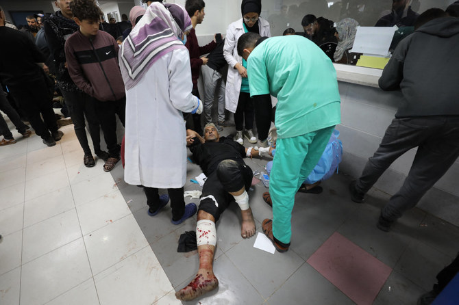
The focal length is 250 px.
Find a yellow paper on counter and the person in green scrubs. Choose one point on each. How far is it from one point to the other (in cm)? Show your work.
Yellow paper on counter: at (373, 61), depth ≈ 248.1 cm
Person in green scrubs: at (293, 115), depth ≈ 157.6 cm
Difference in the image plane ≈ 124.1 cm
Depth difference = 248.1 − 157.6 = 90.5 cm
Distance = √(difference in the image plane² + depth difference²) = √(124.1² + 90.5²) = 153.6 cm
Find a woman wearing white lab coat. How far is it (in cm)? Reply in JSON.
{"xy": [159, 107], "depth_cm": 165.4}
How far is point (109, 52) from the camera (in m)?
2.509
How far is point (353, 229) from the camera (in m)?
2.160
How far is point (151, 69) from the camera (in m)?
1.544
